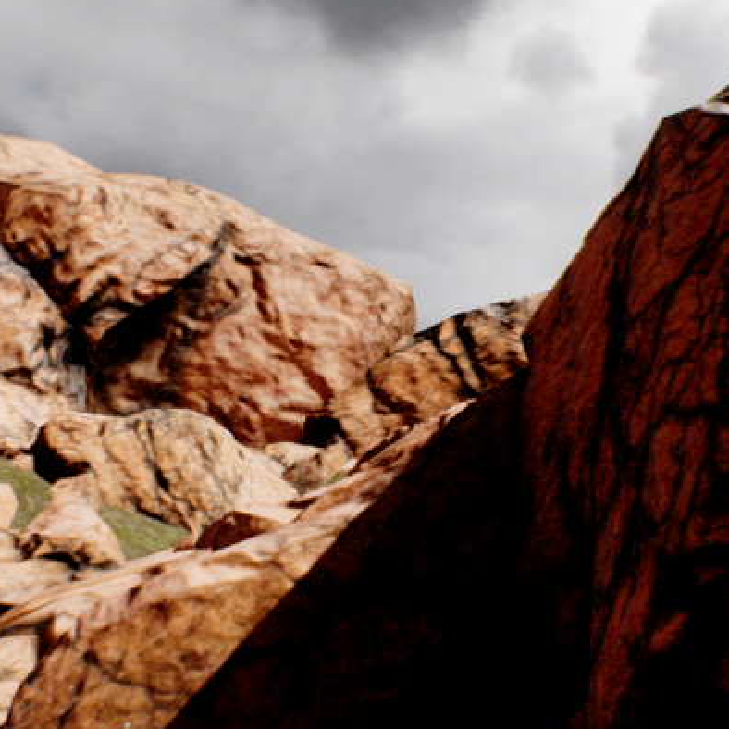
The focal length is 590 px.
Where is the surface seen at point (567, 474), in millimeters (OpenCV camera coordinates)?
(3575, 1927, 10268)

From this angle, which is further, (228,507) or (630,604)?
(228,507)

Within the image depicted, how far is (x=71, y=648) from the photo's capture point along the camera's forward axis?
11.3 metres

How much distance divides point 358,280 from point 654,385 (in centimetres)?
3777

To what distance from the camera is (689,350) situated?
7199mm

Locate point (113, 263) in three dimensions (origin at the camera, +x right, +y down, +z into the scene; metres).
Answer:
(-15.01, -6.11, 36.43)

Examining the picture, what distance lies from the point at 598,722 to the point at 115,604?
9152 mm

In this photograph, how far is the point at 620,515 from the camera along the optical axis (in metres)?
7.51

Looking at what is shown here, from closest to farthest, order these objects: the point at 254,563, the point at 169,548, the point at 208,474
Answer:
the point at 254,563, the point at 169,548, the point at 208,474

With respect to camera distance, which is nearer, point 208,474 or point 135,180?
point 208,474

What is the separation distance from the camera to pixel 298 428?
133 feet

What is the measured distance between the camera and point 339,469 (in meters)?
35.3

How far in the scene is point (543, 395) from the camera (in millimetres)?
12401

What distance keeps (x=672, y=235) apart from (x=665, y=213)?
69 centimetres

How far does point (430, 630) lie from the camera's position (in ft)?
36.2

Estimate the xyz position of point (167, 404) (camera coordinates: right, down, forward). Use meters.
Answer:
(-12.64, 2.53, 39.17)

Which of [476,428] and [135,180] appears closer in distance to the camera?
[476,428]

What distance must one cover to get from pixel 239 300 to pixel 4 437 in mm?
16133

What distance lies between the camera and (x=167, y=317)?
131ft

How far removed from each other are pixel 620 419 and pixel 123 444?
23.9 m

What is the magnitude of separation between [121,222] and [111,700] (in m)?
33.1

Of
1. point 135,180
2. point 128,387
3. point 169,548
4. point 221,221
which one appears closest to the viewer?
point 169,548

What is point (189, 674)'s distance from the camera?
10.5 metres
